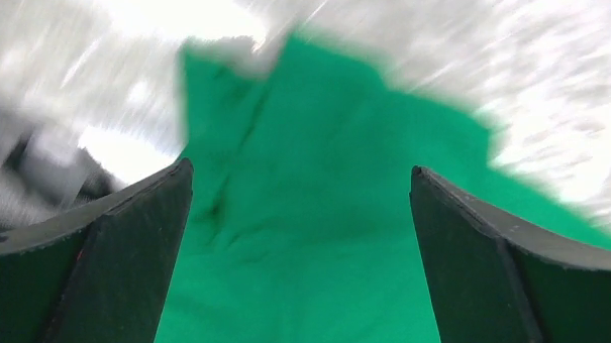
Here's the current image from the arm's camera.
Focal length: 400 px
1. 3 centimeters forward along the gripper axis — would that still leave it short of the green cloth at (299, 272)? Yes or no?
no
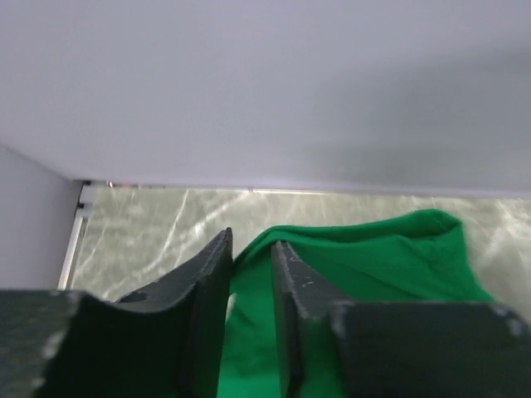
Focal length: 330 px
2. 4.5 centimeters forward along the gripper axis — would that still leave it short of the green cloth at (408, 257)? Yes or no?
yes
